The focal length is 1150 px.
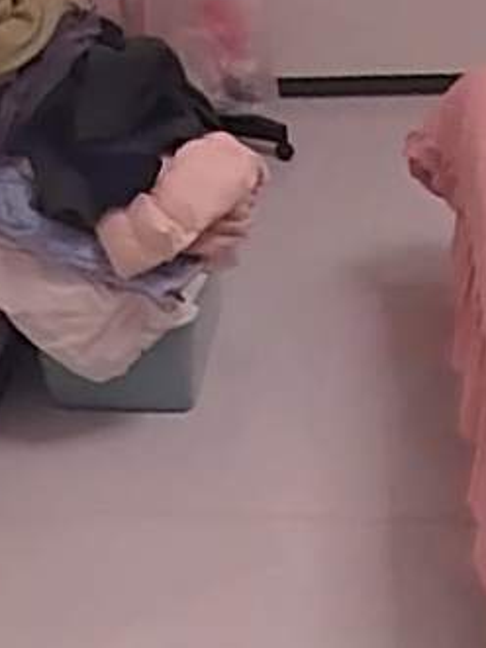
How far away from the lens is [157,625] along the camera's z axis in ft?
6.198

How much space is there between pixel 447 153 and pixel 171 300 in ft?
1.900

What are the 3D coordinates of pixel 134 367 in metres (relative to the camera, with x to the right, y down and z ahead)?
(-0.183, 0.071, 1.931)

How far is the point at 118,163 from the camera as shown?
72.57 inches

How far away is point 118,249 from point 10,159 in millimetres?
225

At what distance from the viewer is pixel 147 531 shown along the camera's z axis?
6.399 ft

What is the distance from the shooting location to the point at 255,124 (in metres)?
2.766

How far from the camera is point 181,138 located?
1.909 metres

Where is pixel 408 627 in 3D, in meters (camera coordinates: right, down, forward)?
(0.258, 0.473, 1.851)

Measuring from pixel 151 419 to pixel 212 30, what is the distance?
977 millimetres

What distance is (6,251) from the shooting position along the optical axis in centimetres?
182.4

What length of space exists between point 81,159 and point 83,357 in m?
0.322

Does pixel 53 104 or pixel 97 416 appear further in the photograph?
pixel 97 416

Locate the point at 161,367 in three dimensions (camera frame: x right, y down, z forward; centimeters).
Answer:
(-13.7, 7.1, 192.5)

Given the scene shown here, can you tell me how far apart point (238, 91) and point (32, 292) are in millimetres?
996

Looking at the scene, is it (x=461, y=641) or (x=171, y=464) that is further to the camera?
(x=171, y=464)

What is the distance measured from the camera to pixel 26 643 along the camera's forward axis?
1855 millimetres

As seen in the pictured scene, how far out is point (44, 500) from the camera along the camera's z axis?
1948mm

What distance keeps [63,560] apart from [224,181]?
685 millimetres

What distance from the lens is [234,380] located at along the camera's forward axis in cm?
228.9

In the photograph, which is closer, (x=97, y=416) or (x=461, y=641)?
(x=461, y=641)
